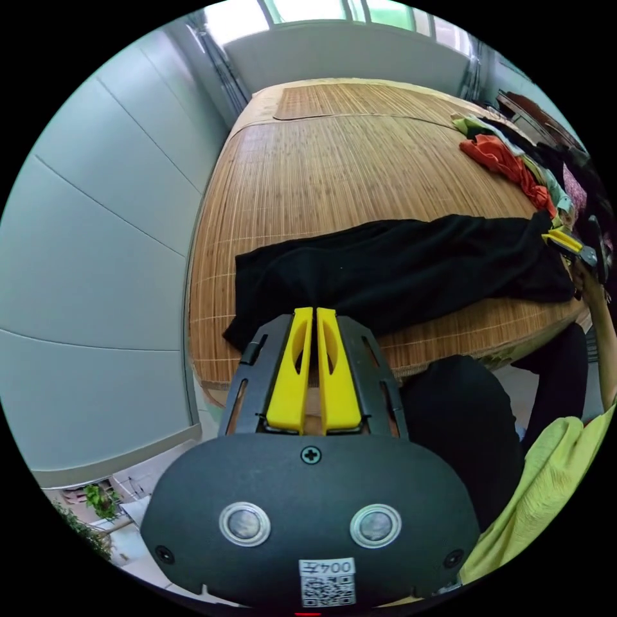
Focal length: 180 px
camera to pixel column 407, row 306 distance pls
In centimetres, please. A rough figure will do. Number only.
25

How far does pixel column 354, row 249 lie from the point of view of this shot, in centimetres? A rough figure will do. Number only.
29

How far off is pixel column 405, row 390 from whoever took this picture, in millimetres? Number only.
244

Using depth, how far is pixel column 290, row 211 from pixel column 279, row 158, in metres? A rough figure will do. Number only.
0.21

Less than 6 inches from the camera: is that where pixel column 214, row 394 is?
No

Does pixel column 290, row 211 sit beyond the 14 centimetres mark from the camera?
Yes

